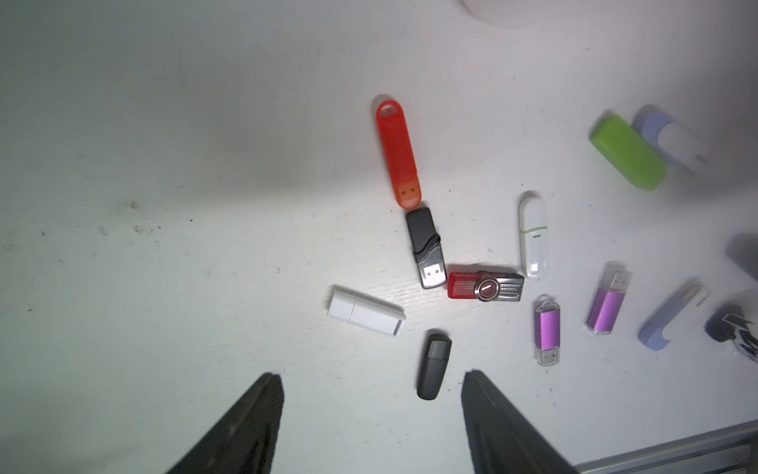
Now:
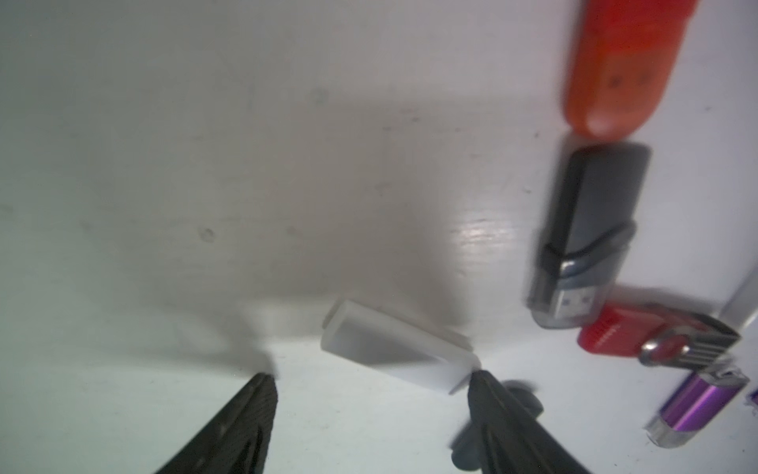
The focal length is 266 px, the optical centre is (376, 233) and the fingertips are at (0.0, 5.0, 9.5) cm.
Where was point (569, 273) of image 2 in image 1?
[421, 259]
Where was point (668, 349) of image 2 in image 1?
[488, 290]
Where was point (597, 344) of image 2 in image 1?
[453, 293]
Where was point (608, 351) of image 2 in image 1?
[461, 297]
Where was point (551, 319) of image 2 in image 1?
[425, 283]
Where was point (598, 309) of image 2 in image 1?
[448, 276]
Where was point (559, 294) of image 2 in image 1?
[423, 270]
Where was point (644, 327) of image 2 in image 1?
[472, 280]
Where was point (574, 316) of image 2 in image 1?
[440, 282]
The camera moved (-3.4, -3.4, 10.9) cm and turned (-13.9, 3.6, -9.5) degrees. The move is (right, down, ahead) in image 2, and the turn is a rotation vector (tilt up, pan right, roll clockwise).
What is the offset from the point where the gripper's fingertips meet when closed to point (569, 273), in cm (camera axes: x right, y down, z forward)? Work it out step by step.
Same point in image 1: (421, 259)
Lens distortion: small
Corrected for the turn = (421, 259) rotated by (13.9, -3.6, 9.5) degrees = (405, 200)
Disparity in x = 405 - 569 = -164 px
Pixels from centre = 405 - 376 = 29 px
Depth = (focal length * move right - pixels from centre * move ahead) / disparity = (266 * (-3.4) - 29 * 10.9) / (-164) = (-904.4 - 316.1) / (-164) = -1220.5 / (-164) = 7.4 cm
Right of the camera = (x - centre x) * depth / focal length = (569 - 376) * 7.4 / 266 = 5.4 cm
Down from the camera = (y - centre y) * depth / focal length = (273 - 233) * 7.4 / 266 = 1.1 cm
Offset = (right, down, depth) - fingertips = (5.4, 1.1, 7.4) - (0.0, 5.0, 9.5) = (5.4, -3.9, -2.1) cm
Between the fingers? no
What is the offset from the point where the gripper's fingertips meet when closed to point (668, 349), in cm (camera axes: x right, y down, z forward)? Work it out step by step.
Same point in image 1: (488, 290)
Lens distortion: small
Corrected for the turn = (488, 290) rotated by (13.9, -3.6, 9.5) degrees = (461, 240)
Disparity in x = 461 - 668 = -207 px
Pixels from centre = 461 - 376 = 85 px
Depth = (focal length * move right - pixels from centre * move ahead) / disparity = (266 * (-3.4) - 85 * 10.9) / (-207) = (-904.4 - 926.5) / (-207) = -1830.9 / (-207) = 8.8 cm
Right of the camera ~ 9.8 cm
Down from the camera ~ 3.6 cm
Offset = (right, down, depth) - fingertips = (9.8, 3.6, 8.8) - (0.0, 5.0, 9.5) = (9.8, -1.4, -0.7) cm
Between the fingers? no
